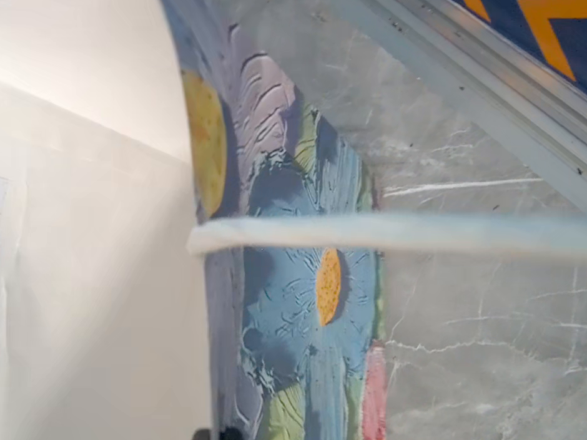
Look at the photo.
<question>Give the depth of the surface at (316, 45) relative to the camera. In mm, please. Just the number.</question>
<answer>394</answer>
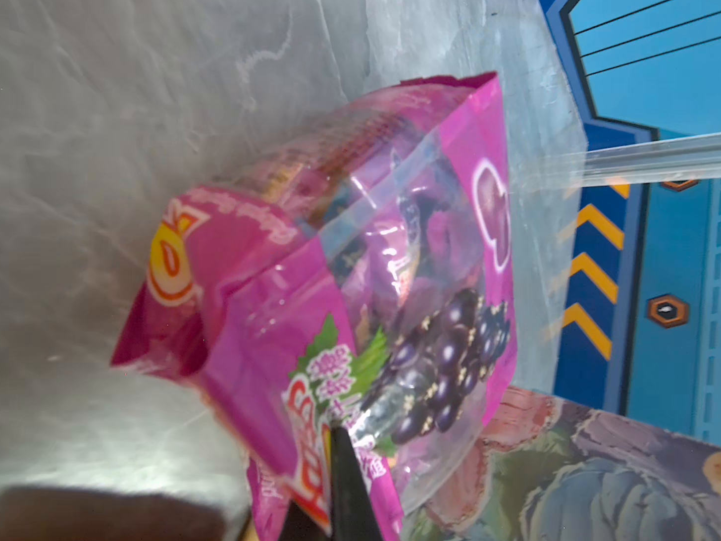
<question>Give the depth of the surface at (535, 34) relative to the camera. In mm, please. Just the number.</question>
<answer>357</answer>
